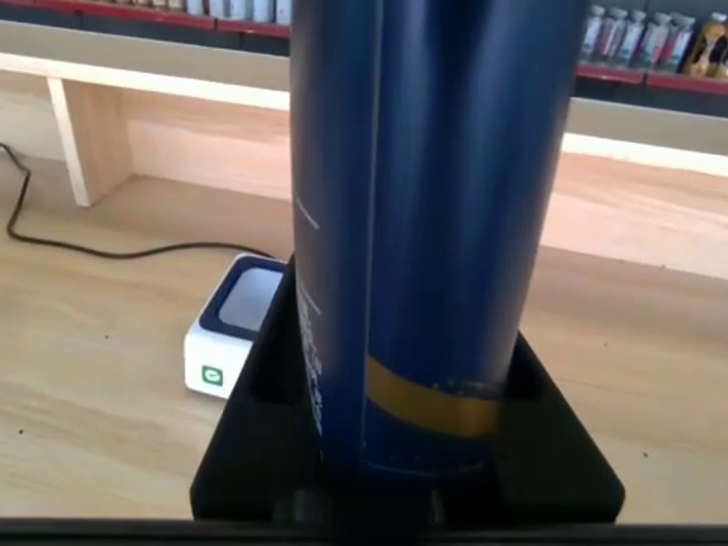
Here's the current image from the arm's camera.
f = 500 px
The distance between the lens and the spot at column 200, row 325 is 32 cm.
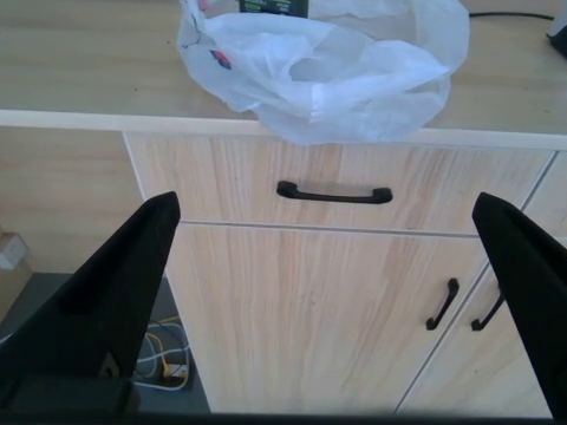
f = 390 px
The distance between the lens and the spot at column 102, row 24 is 56 cm.
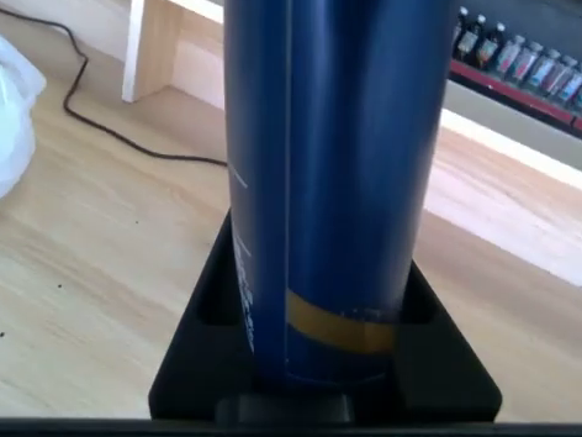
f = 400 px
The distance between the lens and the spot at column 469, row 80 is 178 cm.
